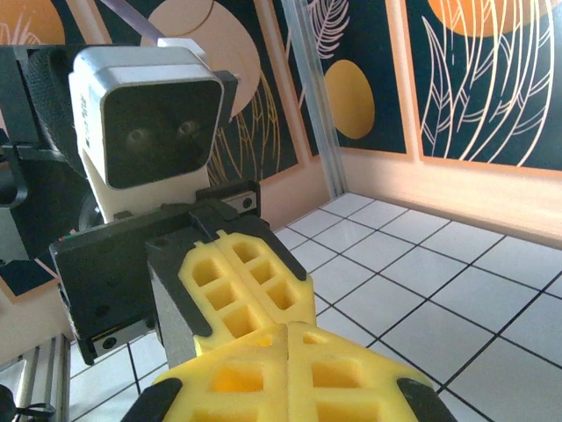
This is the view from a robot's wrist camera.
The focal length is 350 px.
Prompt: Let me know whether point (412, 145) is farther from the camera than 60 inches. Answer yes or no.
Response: no

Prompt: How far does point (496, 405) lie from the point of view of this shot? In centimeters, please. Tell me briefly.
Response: The estimated depth of point (496, 405) from the camera is 34.5 centimeters.

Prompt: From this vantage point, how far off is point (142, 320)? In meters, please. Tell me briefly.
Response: Point (142, 320) sits 0.160 meters from the camera.

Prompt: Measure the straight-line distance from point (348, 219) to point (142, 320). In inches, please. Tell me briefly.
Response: The 3D distance between point (348, 219) and point (142, 320) comes to 25.9 inches.

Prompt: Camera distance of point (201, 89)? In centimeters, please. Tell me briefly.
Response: Point (201, 89) is at a depth of 11.4 centimeters.

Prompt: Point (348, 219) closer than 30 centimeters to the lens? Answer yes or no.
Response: no

